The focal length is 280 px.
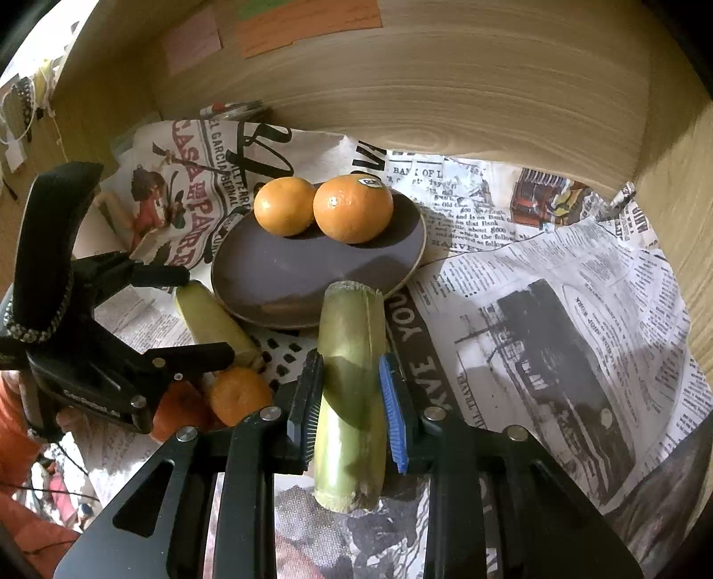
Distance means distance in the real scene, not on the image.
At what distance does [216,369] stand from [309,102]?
13.37 inches

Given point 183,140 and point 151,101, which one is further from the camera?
point 151,101

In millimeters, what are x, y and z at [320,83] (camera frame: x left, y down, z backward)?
(35, -268, -272)

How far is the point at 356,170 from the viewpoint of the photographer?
12.28 inches

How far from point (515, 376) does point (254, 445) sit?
0.155m

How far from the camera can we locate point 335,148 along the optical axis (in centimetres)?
30.2

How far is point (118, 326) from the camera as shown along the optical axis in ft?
0.728

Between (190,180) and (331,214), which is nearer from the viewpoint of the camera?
(331,214)

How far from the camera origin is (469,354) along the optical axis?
0.162 metres

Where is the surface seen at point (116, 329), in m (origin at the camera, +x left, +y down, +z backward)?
(0.250, 0.037, -0.219)

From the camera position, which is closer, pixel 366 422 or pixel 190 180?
pixel 366 422

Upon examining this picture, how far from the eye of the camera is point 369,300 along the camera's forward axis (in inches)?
5.43

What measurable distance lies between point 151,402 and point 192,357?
1.51 inches

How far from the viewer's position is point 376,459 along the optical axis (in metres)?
0.100

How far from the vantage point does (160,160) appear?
291mm

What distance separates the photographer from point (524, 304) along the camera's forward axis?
0.174 metres

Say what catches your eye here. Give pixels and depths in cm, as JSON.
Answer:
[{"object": "dark plate", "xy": [285, 276], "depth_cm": 22.9}]

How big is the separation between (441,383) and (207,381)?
0.512 feet
